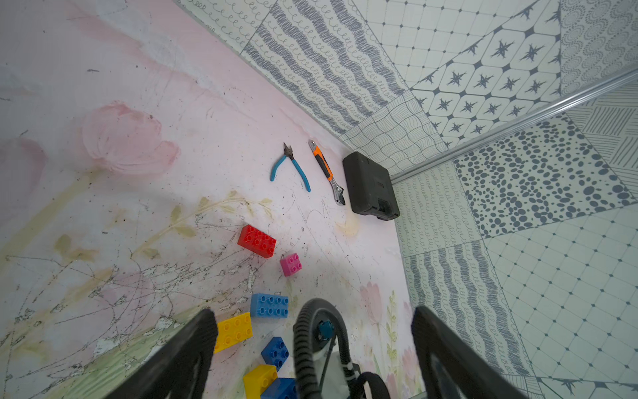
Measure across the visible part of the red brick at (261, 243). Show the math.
Physical size: about 6.6 cm
Edge pixels: (240, 233), (274, 250)
Size in pixels = sqrt((274 - 240)^2 + (250 - 233)^2) = 38 px
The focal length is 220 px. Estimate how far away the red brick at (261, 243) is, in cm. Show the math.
Distance = focal length * physical size / size in pixels = 220 * 6.6 / 38 = 38.2 cm
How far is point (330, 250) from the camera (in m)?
0.56
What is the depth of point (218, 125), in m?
0.44
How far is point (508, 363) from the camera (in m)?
0.62
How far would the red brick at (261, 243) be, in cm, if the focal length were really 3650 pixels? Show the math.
Distance = focal length * physical size / size in pixels = 3650 * 6.6 / 38 = 633.9 cm
